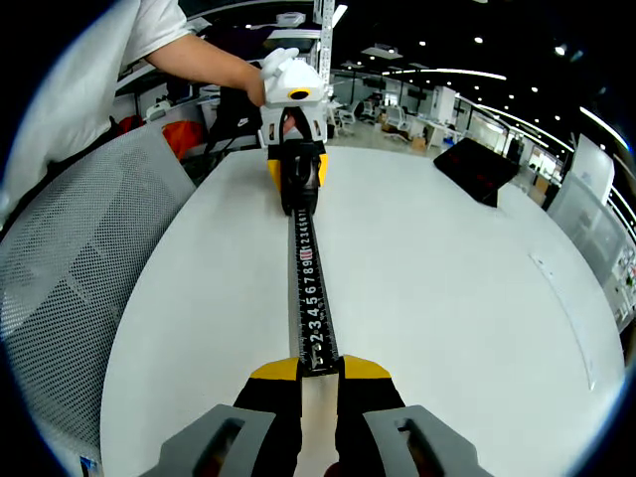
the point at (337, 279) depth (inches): 8
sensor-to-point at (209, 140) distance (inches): 35
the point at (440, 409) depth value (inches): 4
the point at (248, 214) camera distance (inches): 10
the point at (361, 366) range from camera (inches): 4
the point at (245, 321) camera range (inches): 6
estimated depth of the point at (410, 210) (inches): 12
